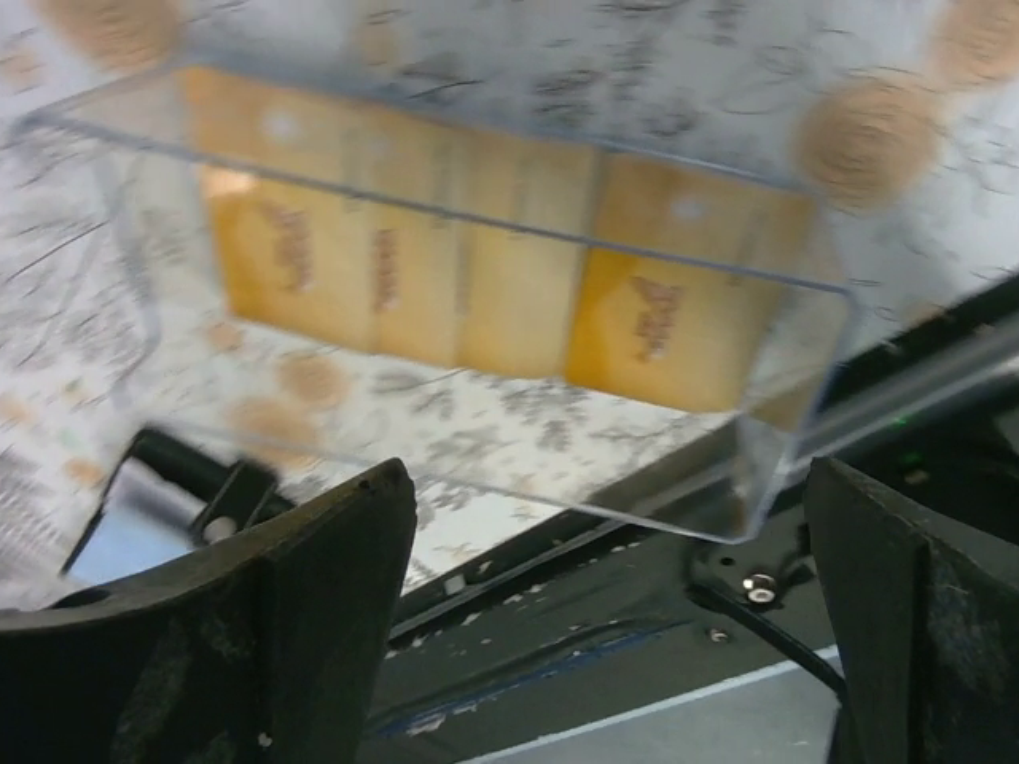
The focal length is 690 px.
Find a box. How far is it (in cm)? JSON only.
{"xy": [529, 311], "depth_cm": 23.1}
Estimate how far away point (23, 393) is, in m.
0.302
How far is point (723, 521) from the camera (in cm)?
29.8
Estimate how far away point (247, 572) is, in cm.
8.7
